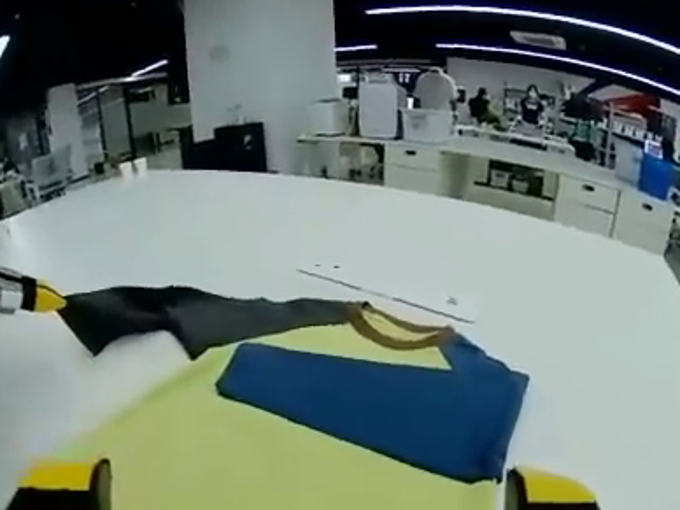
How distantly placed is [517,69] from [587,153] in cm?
192.4

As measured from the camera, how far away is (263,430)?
11.91 inches

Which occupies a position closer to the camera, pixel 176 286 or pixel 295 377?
pixel 295 377

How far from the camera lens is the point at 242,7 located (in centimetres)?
243.5

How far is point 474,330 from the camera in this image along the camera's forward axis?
1.487ft

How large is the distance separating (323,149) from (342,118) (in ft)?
1.359

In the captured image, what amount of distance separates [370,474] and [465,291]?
35.3 cm

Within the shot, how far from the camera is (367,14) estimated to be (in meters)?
4.623

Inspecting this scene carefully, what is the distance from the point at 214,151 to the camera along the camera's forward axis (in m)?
2.753

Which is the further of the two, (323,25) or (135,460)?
(323,25)

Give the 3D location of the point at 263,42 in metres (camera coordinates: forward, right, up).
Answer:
(2.526, -0.548, 1.694)

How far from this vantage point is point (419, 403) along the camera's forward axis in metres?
0.333

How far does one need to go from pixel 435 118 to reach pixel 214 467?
2391mm

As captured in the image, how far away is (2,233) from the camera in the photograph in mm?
940

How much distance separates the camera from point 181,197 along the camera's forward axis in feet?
3.692

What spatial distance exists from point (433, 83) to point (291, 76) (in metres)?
1.935

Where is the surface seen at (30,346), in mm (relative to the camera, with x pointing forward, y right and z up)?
(394, -458, -123)

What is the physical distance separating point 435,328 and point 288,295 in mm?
217

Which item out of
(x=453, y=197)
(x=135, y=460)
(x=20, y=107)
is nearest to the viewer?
(x=135, y=460)

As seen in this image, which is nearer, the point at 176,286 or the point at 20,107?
the point at 176,286

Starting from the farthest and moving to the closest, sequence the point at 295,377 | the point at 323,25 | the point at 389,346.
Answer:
1. the point at 323,25
2. the point at 389,346
3. the point at 295,377

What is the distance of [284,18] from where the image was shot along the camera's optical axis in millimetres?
2580

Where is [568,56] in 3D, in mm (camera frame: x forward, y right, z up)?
(4561, 3784, 3333)
